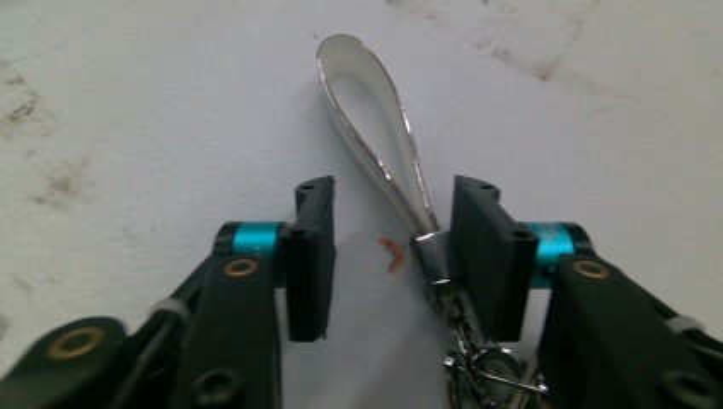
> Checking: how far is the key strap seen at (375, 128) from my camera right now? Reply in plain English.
From the viewpoint of this photo, the key strap seen at (375, 128) is 13.0 centimetres away.
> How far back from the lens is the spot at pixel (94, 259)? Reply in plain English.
From the look of it, the spot at pixel (94, 259) is 11.0 centimetres from the camera.
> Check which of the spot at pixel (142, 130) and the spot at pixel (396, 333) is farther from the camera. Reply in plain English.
Given the spot at pixel (142, 130) and the spot at pixel (396, 333), the farther one from the lens is the spot at pixel (142, 130).
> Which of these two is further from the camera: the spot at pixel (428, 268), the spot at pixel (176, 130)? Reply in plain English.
From the camera's viewpoint, the farther of the spot at pixel (428, 268) and the spot at pixel (176, 130) is the spot at pixel (176, 130).
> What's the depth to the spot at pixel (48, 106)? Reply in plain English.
The spot at pixel (48, 106) sits 13.3 centimetres from the camera.
